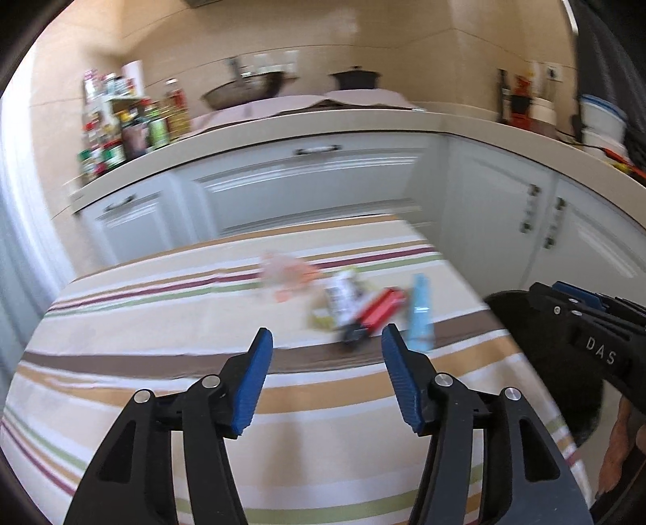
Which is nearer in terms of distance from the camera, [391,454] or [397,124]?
[391,454]

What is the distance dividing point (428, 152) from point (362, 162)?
0.220 meters

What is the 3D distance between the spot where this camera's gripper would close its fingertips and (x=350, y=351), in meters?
0.079

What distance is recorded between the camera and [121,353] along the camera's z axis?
0.649 feet

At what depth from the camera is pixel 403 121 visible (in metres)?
0.567

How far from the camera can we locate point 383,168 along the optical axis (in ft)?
2.156

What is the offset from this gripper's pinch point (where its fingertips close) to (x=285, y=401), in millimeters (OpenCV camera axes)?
(-30, 63, 35)

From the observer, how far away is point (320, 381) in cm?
17.8

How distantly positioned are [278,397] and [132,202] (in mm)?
690

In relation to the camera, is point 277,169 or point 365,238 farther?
point 277,169

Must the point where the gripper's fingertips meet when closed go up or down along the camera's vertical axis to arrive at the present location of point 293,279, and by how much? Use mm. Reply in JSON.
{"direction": "up", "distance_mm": 26}

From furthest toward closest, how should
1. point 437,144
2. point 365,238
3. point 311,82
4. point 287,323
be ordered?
point 311,82 → point 437,144 → point 365,238 → point 287,323

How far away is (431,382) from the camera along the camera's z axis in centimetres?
7.4

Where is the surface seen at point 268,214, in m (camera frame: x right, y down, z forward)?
(-0.161, -0.158, 0.670)

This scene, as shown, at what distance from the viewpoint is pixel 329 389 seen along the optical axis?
17.2cm

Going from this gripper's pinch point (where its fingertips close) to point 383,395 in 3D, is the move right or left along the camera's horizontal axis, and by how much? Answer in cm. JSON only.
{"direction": "right", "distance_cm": 4.2}

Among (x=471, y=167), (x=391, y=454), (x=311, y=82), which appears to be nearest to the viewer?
(x=391, y=454)

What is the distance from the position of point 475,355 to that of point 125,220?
84.1cm

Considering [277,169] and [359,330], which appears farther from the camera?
[277,169]

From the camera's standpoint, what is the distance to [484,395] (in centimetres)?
6.9

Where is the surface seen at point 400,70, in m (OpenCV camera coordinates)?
(0.357, -0.957, 0.855)

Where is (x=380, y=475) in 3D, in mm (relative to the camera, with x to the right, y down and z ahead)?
(34, 129, 114)

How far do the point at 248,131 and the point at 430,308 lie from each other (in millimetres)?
553

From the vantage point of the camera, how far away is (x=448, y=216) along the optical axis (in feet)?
2.436

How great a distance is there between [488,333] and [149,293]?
16.22 inches

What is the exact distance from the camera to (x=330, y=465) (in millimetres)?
124

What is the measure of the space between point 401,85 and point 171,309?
1.272 meters
